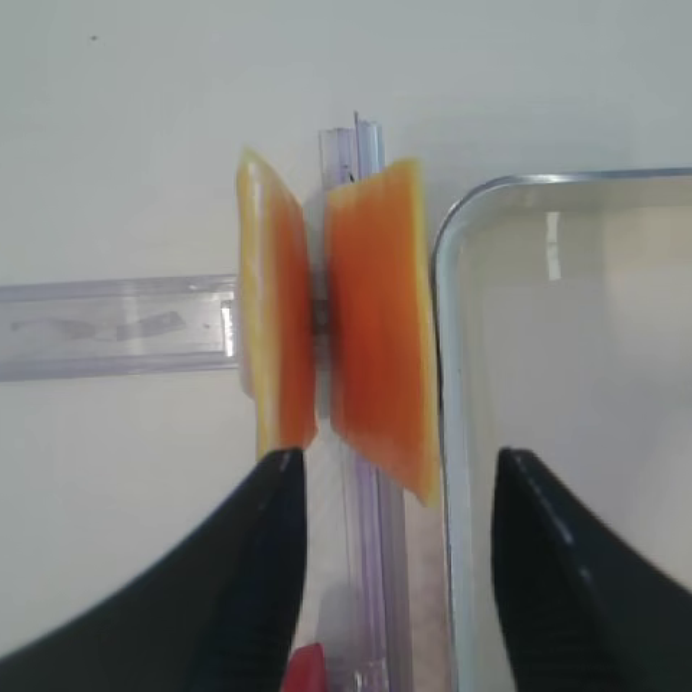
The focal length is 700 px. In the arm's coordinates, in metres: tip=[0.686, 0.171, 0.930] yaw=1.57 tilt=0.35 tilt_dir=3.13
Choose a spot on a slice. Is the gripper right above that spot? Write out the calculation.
Slice: pixel (382, 338)
Where the gripper would land: (396, 415)
Gap right in the picture ≈ -0.004 m
Gap up in the picture ≈ 0.020 m
Picture right, in the arm's axes = (cos(yaw), sin(yaw)) = (cos(1.57), sin(1.57)) = (0.001, 1.000)
Picture up, in the arm's axes = (-sin(yaw), cos(yaw)) = (-1.000, 0.001)
Move = gap right · picture right + gap up · picture up = -0.004 · (0.001, 1.000) + 0.020 · (-1.000, 0.001) = (-0.020, -0.004) m
Goal = tip + move = (0.686, 0.171) + (-0.020, -0.004) = (0.666, 0.167) m
Length of the move = √((-0.020)² + (-0.004)²) = 0.02040 m
Lined up (within 0.02 m)? 0.02040 ≥ 0.02, so no
